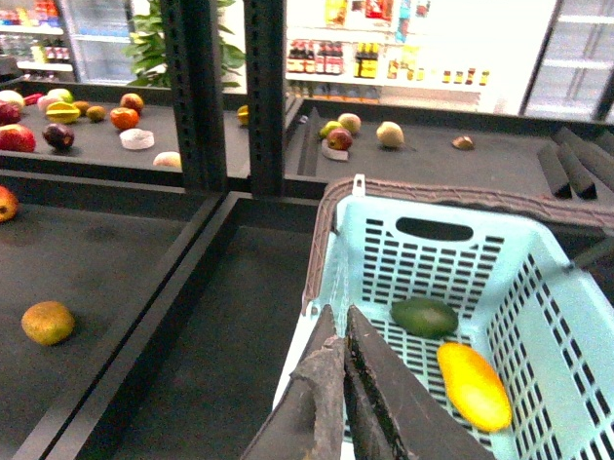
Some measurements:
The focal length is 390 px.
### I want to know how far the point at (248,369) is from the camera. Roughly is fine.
Approximately 21in.

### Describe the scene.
A gripper reaches toward a pale basket holding a dark green item and a yellow one, set on a dark surface. Other fruit-like items lie on dark counters around it. Shelves of colourful bottles stand in the background, as in a shop.

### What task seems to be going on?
Picking or placing produce with a basket

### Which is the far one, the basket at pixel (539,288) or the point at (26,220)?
The more distant is the point at (26,220).

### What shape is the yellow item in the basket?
It is a rounded, elongated oval.

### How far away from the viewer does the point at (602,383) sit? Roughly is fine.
Maybe 13in.

